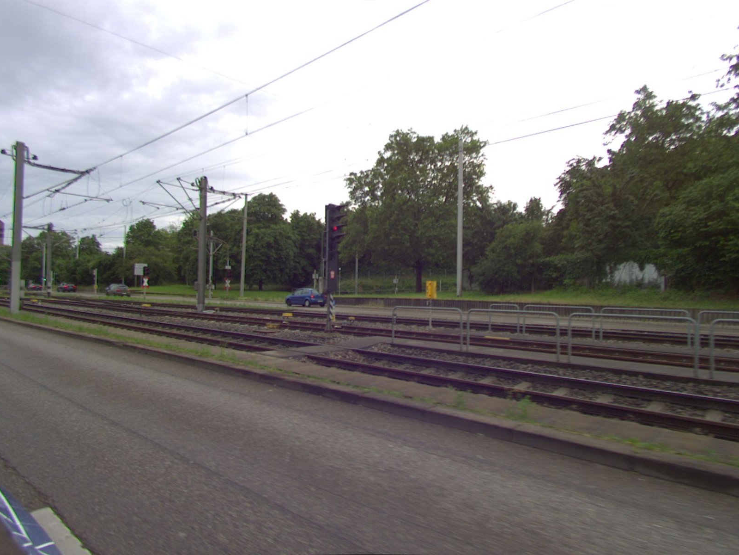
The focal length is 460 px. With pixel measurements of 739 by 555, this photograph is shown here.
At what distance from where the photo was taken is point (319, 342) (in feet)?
42.7

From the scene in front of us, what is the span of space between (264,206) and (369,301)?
136 feet

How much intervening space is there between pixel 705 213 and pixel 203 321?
23.2 meters

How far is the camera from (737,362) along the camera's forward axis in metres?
9.14

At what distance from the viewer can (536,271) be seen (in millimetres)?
31105

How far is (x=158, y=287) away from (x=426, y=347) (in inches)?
3003

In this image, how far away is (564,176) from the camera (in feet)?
139

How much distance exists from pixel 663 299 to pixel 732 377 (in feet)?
60.7

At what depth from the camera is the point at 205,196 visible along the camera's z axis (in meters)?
27.7

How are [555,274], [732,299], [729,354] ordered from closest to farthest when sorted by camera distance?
[729,354] < [732,299] < [555,274]

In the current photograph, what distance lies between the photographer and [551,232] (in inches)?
1644

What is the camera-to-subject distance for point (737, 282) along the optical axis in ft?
70.8

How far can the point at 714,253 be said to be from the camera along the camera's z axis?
21721 millimetres

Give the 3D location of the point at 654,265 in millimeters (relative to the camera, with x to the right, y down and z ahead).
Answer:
(15896, -656, 25551)

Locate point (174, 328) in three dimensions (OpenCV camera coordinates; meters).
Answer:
(-7.37, 1.87, 17.51)

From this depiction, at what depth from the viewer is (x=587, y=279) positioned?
2923cm

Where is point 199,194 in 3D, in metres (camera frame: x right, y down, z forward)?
(-10.28, -4.87, 27.99)

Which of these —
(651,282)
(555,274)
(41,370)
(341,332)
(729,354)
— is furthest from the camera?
(555,274)

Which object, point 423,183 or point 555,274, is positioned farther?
point 423,183

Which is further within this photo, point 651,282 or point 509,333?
point 651,282

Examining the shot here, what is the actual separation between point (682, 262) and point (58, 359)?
27.3 metres

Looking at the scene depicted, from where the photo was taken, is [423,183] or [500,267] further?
[423,183]

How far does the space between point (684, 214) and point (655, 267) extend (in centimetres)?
521
